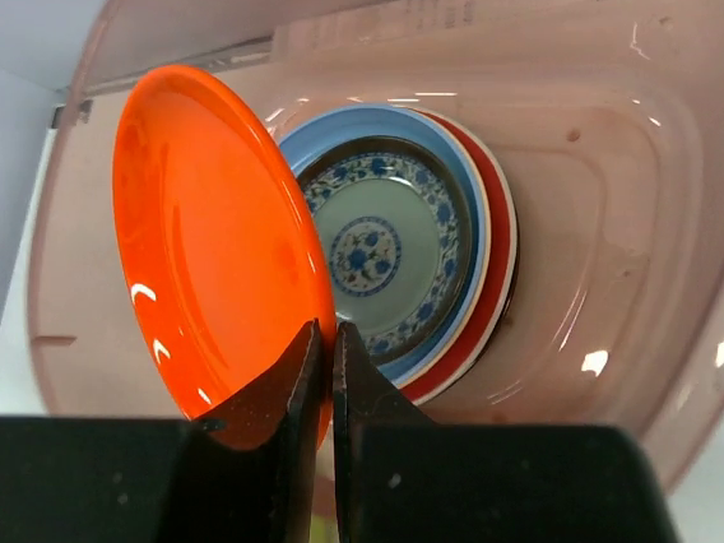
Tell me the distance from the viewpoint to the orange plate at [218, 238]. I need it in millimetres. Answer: It's 205 millimetres away.
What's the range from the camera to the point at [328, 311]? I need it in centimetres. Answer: 13.6 centimetres.
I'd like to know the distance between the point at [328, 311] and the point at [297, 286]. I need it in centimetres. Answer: approx 4.2 centimetres
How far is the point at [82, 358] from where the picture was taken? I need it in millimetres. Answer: Close to 322 millimetres.
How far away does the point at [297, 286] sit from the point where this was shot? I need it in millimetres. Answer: Roughly 175 millimetres from the viewpoint.
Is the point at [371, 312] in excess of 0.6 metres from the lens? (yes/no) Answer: no
